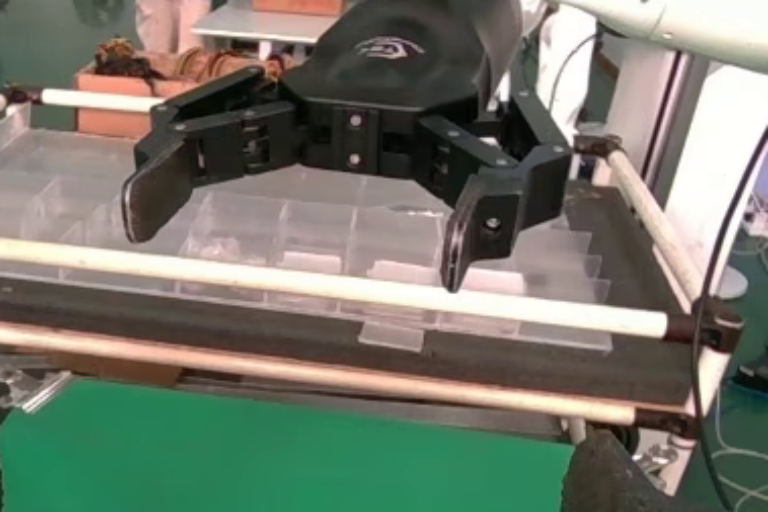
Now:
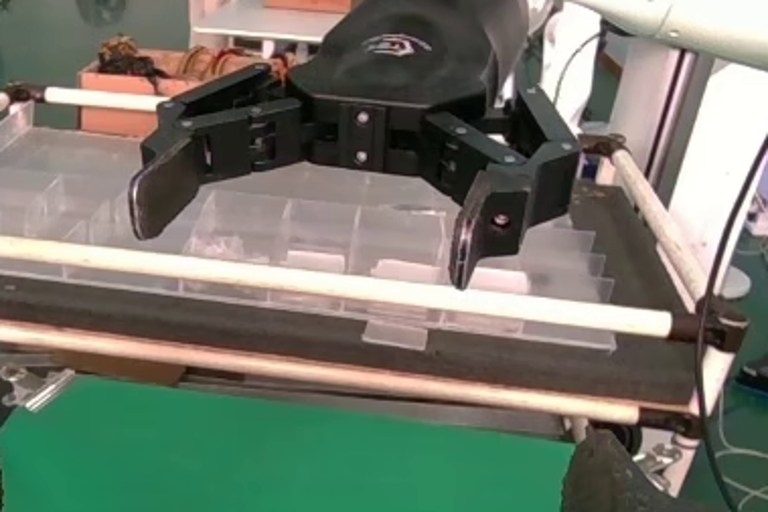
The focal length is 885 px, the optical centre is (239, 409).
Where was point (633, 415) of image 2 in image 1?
[628, 416]
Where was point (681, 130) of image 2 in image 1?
[677, 131]
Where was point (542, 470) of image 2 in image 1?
[539, 471]
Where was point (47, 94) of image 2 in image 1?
[44, 95]
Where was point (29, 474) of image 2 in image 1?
[25, 476]
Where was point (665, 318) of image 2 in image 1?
[661, 319]
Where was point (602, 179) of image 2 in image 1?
[599, 180]
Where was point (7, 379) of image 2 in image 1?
[3, 381]
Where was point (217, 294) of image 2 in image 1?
[214, 295]
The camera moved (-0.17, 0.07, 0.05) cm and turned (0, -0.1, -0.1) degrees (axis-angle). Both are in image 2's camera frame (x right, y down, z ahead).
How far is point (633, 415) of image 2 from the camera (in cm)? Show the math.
In image 1: (628, 416)
Lens distortion: small
Without the rotation = (628, 416) rotated by (0, 0.1, 0.1) degrees = (630, 417)
Parallax in x = 630 − 633 = -3 px, too small to triangulate
Depth by eye ≈ 96.2 cm
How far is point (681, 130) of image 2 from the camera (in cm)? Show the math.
In image 1: (677, 131)
Lens distortion: small
Without the rotation = (677, 131) rotated by (0, 0.1, 0.1) degrees = (679, 132)
Parallax in x = 679 − 681 = -2 px, too small to triangulate
Depth by eye ≈ 176.0 cm
